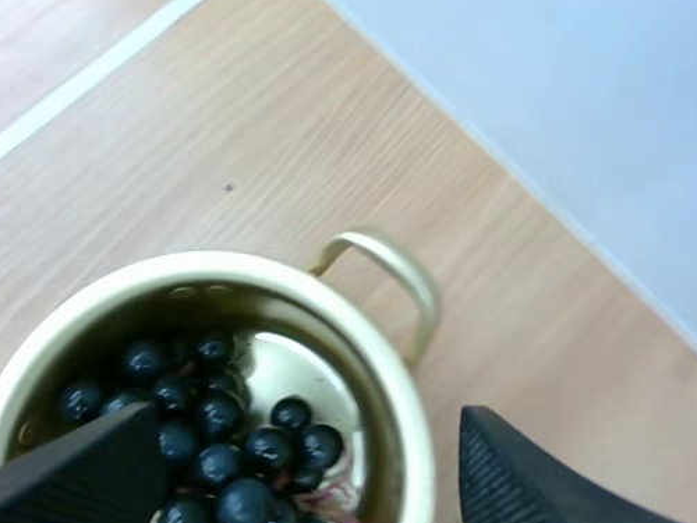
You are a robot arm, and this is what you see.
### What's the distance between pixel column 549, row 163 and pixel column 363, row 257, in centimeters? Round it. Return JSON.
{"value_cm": 10}

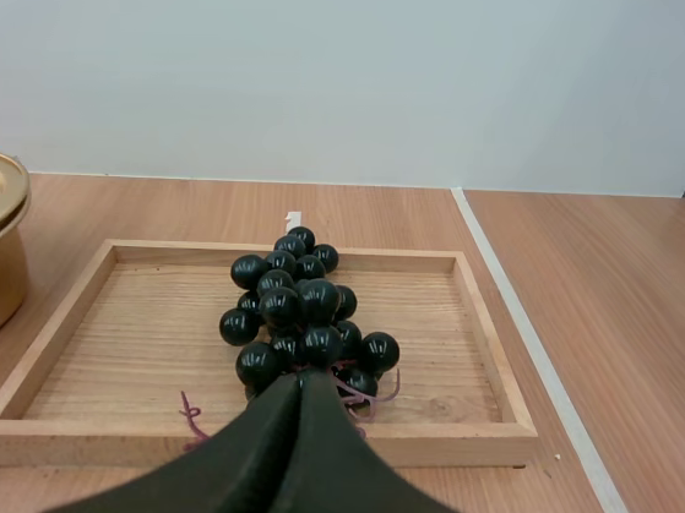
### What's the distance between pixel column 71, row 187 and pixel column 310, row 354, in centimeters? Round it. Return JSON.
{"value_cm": 35}

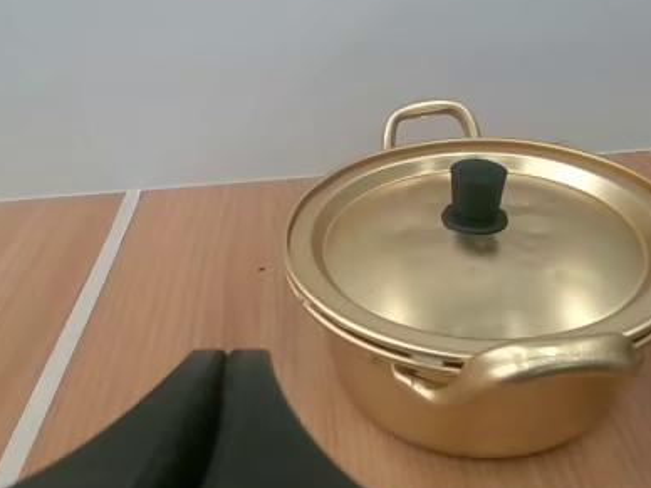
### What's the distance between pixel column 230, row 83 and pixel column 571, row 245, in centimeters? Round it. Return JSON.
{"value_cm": 28}

